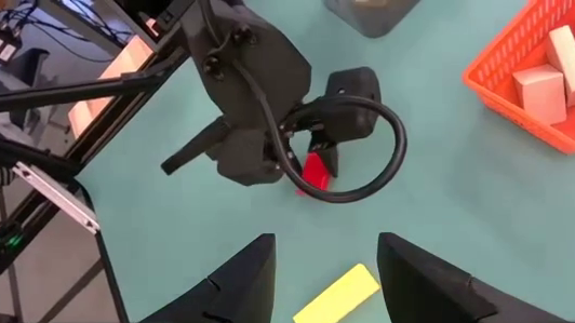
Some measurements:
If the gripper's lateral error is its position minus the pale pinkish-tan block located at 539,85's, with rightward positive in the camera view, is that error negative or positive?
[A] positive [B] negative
[B] negative
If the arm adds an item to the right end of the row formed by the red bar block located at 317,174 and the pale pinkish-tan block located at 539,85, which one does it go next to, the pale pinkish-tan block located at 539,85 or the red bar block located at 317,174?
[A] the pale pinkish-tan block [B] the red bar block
[A] the pale pinkish-tan block
